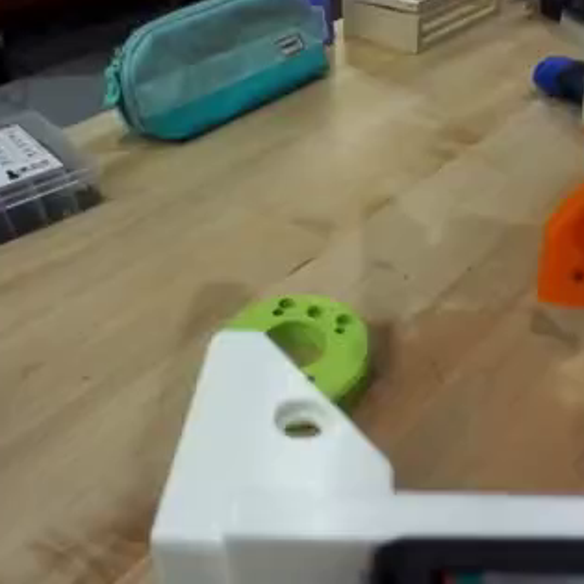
Q1. Does the teal pouch surpass 9 inches in width? Return a boolean.
A1. False

